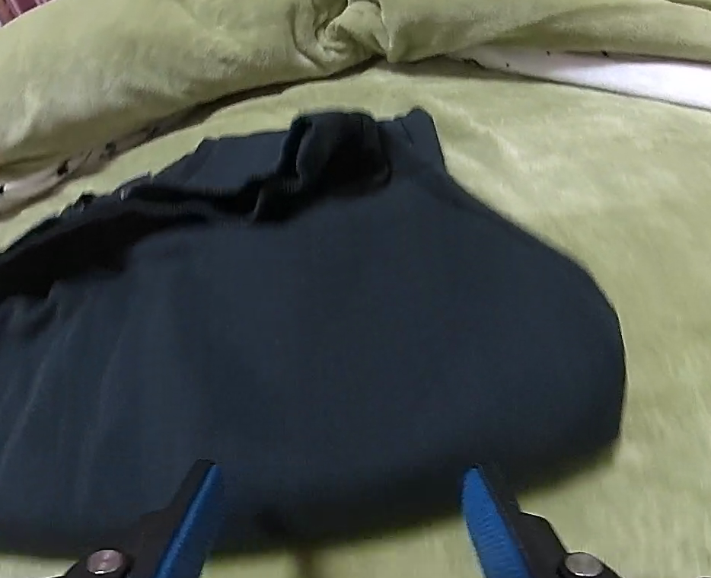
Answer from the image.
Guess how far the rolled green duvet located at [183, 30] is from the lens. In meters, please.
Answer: Maybe 0.45 meters.
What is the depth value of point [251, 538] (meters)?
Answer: Around 0.15 meters.
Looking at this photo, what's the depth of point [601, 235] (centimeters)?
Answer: About 23 centimeters.
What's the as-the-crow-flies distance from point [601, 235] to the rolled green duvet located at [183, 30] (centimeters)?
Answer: I get 47 centimeters.
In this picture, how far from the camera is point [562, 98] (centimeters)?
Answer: I'd estimate 36 centimeters.
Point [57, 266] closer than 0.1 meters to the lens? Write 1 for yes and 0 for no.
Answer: 0
